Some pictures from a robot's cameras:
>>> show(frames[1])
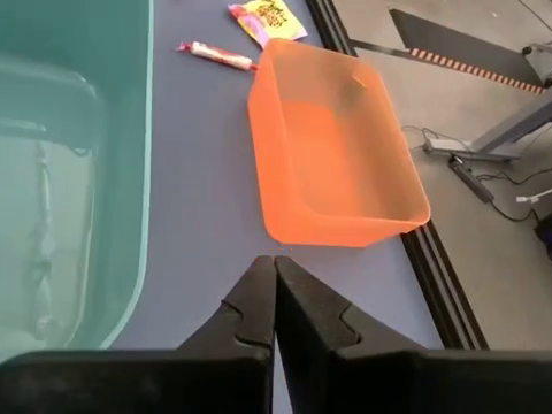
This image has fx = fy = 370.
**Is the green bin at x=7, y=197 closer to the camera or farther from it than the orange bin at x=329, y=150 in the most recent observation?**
Closer.

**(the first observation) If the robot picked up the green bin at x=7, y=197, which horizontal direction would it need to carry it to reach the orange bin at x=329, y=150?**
Right.

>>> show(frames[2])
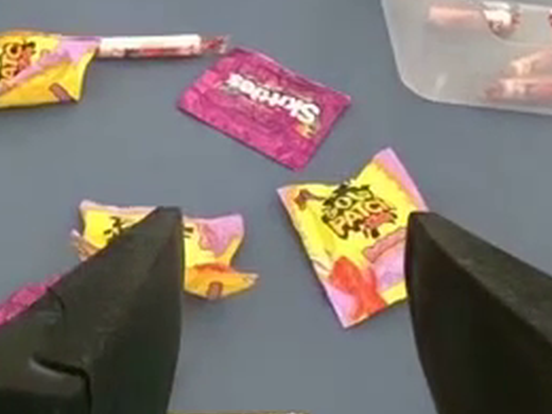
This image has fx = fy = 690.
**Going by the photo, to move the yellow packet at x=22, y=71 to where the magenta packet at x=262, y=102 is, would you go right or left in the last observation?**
Right.

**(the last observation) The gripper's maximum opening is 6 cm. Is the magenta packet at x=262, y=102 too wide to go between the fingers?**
Yes.

